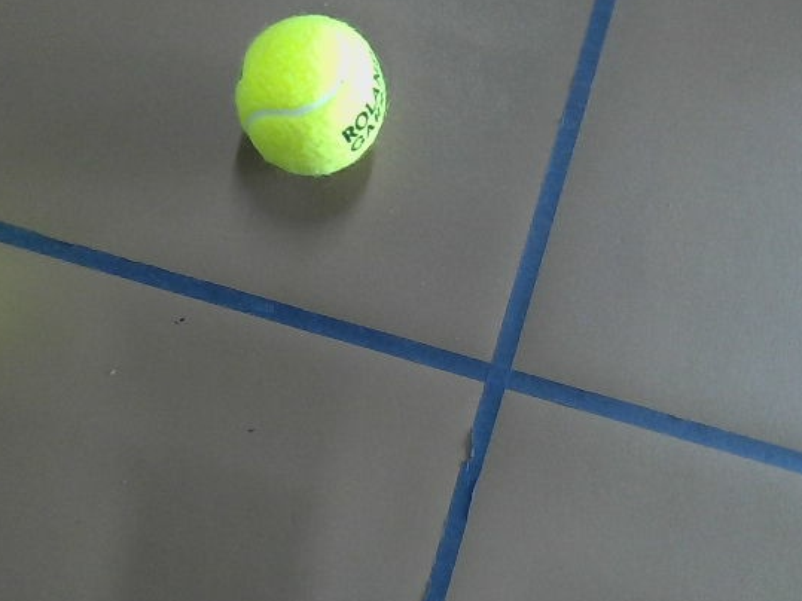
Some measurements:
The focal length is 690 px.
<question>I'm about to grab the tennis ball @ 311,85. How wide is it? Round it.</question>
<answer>It measures about 6 cm.</answer>
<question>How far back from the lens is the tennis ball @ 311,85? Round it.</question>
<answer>Maybe 28 cm.</answer>
